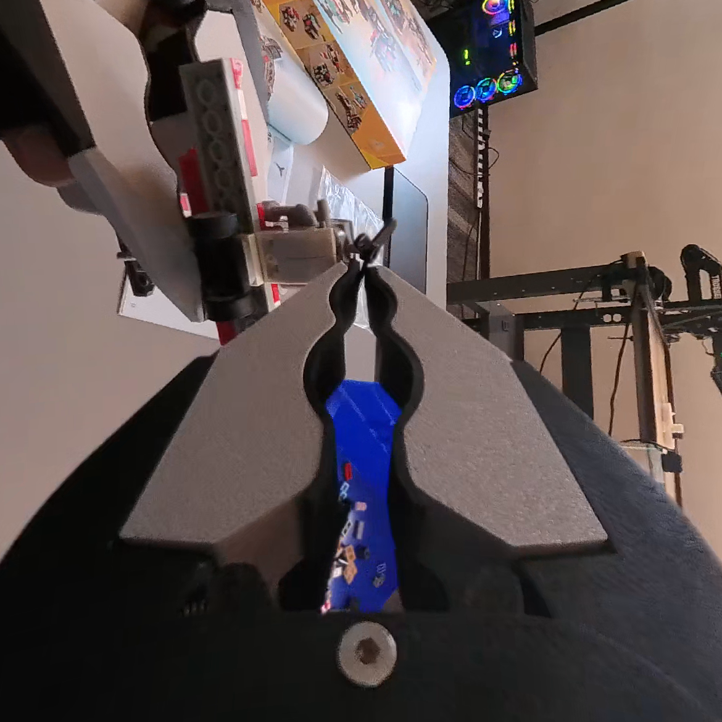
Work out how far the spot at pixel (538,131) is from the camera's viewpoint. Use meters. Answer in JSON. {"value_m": 2.809}
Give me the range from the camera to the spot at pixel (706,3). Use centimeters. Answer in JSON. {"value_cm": 236.4}
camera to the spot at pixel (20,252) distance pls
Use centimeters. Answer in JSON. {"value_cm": 26.4}
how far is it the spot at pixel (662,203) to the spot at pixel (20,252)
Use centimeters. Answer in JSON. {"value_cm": 287.7}
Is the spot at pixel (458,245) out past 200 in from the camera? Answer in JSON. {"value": false}
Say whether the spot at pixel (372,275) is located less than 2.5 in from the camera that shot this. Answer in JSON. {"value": false}
